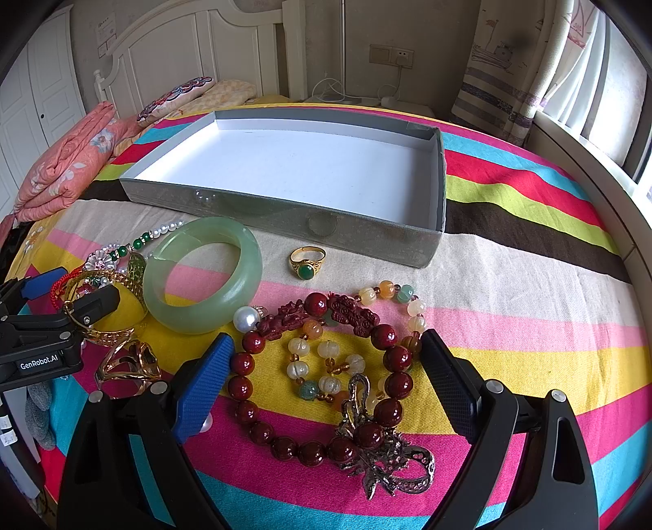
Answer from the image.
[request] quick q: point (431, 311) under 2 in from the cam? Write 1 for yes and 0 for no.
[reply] 0
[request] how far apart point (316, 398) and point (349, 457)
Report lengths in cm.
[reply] About 3.3 cm.
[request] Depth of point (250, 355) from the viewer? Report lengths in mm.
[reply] About 109 mm.
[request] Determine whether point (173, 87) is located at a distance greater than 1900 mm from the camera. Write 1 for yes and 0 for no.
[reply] 0
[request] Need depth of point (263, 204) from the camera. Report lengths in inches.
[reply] About 5.7 in.
